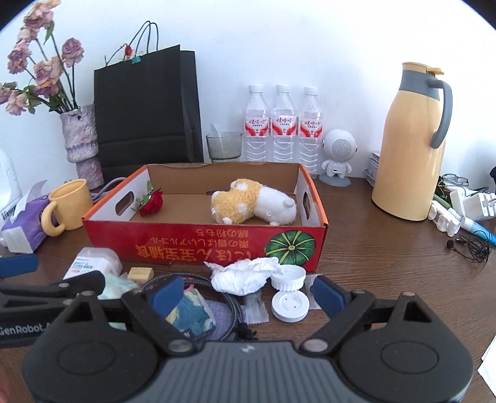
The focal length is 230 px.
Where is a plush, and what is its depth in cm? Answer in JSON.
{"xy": [248, 199], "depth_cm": 36.0}
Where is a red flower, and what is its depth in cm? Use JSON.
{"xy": [155, 202], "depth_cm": 39.3}
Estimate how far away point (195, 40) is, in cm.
42.3
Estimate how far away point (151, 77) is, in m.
0.39
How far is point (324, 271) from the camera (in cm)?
28.6
